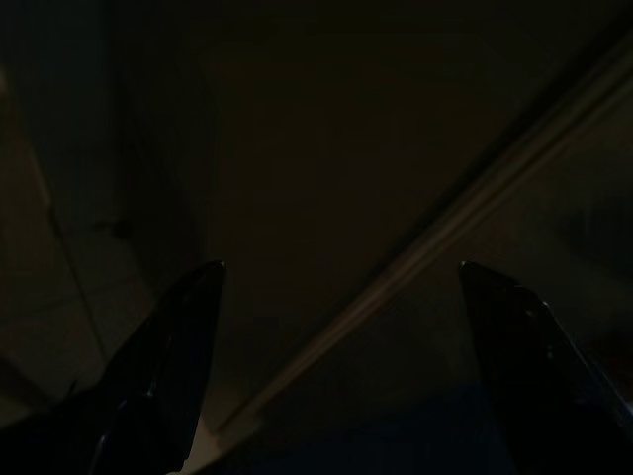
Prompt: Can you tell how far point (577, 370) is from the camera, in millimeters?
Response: It's 68 millimeters away.

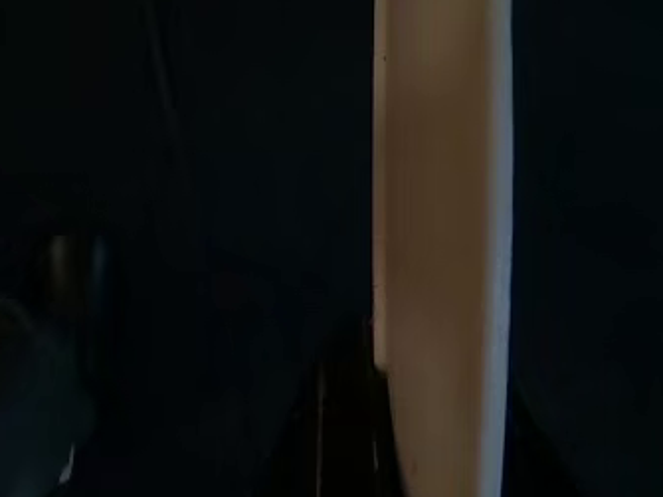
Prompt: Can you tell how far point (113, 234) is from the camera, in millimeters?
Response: It's 641 millimeters away.

